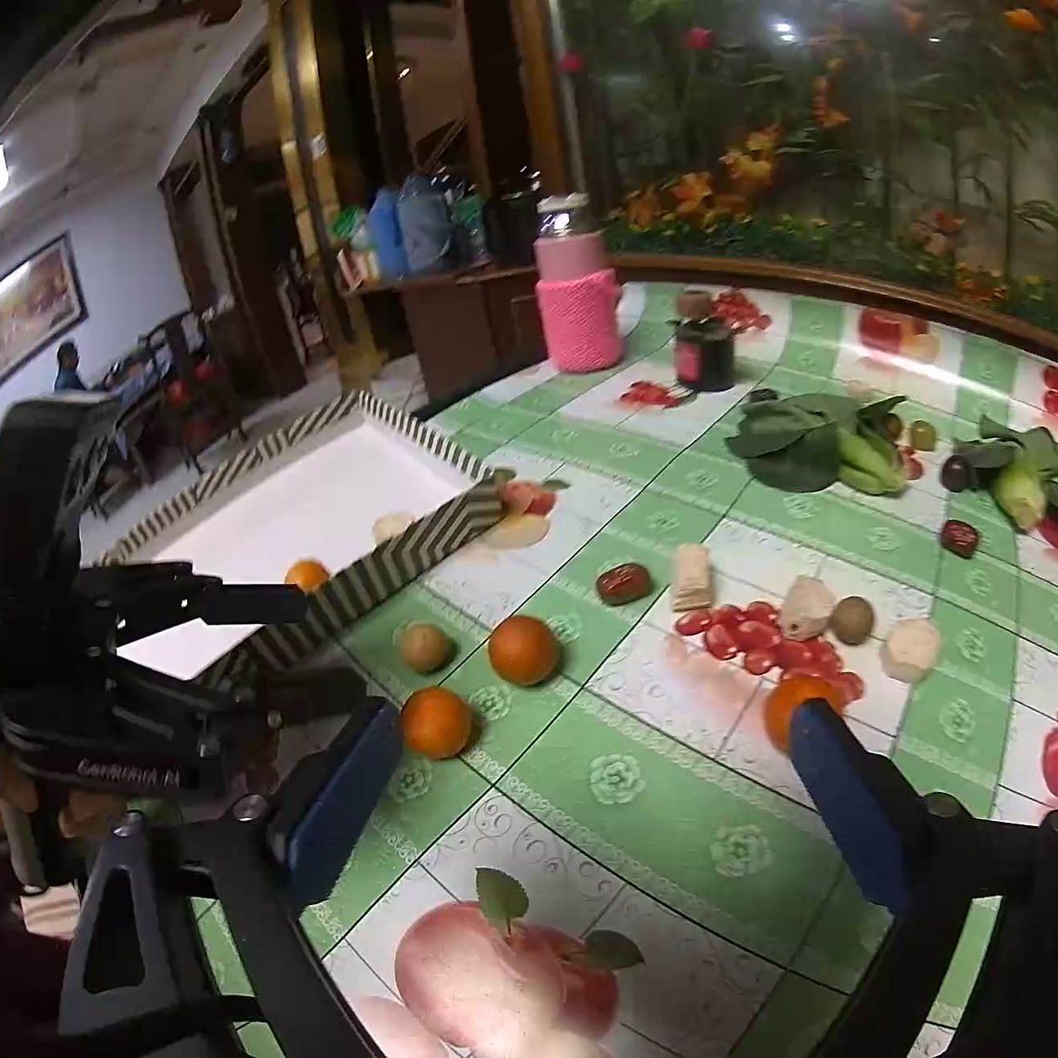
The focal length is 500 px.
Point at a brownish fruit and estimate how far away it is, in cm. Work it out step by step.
Position in the image: (524, 648)
Endpoints: (498, 625), (548, 676)
Span in pixels = sqrt((548 - 498)^2 + (676 - 625)^2) = 71 px
Physical span: about 3.1 cm
Distance from the camera = focal length * physical span / span in pixels = 500 * 3.1 / 71 = 21.8 cm
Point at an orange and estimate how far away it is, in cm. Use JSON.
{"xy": [434, 718], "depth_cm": 19.0}
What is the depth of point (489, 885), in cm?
15.6
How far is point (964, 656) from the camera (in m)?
0.201
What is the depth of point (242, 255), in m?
2.370
